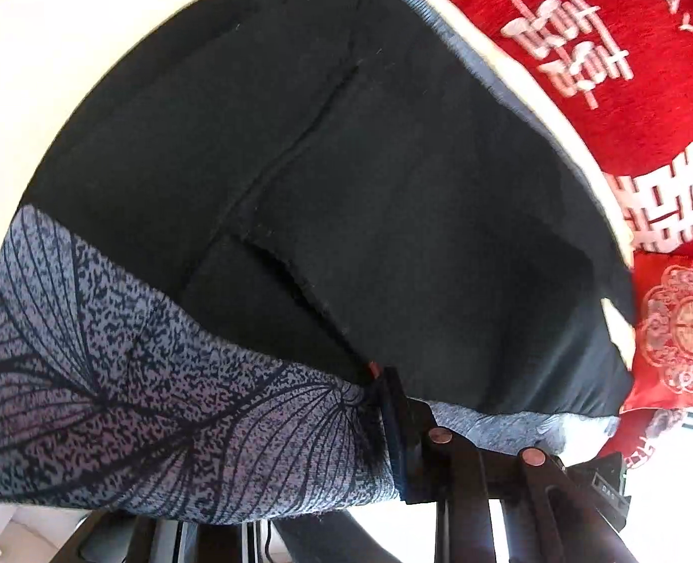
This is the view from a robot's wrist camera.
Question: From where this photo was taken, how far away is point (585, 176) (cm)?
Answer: 33.1 cm

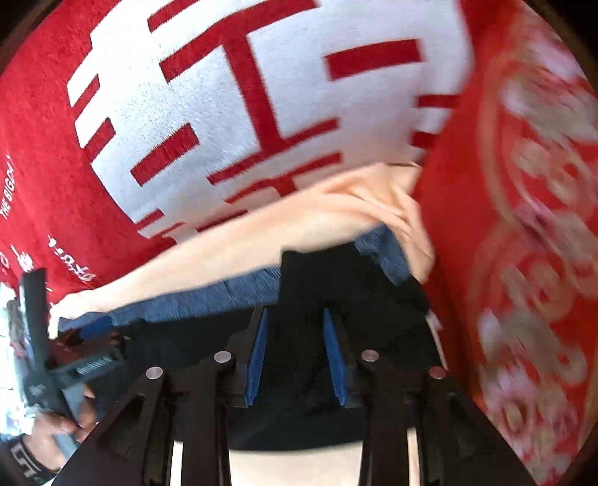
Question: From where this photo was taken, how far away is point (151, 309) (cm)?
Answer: 23.0 cm

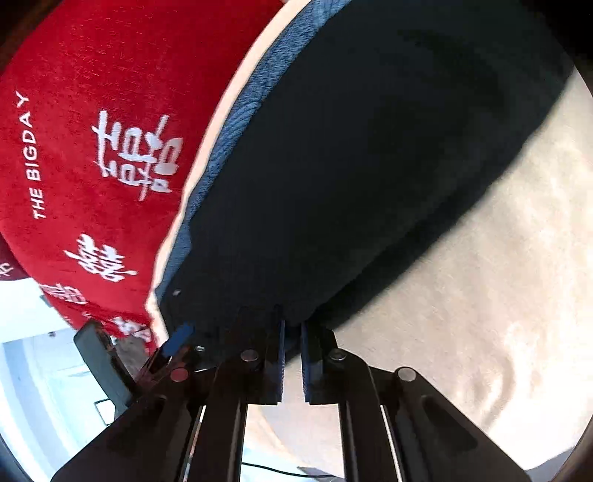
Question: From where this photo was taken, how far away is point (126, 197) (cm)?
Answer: 29.5 cm

